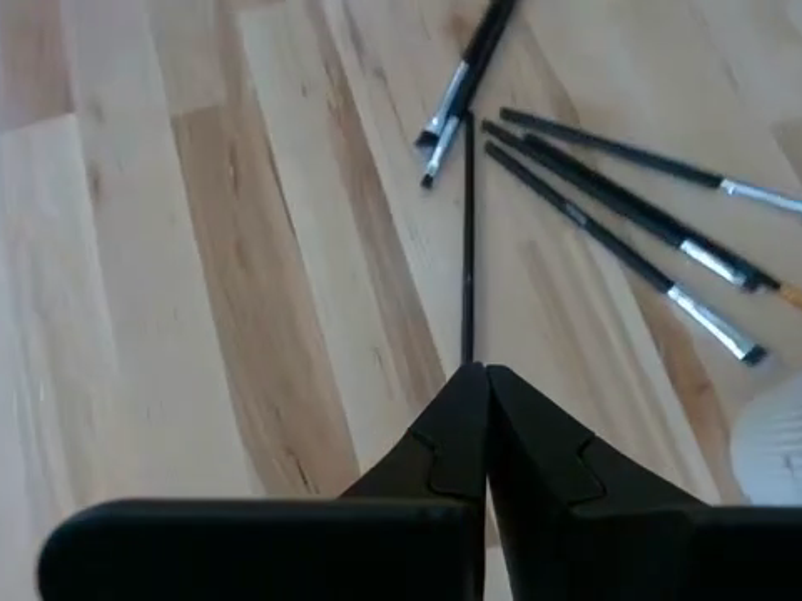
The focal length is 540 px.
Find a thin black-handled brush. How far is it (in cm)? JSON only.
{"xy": [751, 353], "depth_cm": 22.2}
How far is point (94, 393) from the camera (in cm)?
22.6
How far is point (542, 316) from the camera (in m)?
0.23
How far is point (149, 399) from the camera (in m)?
0.22
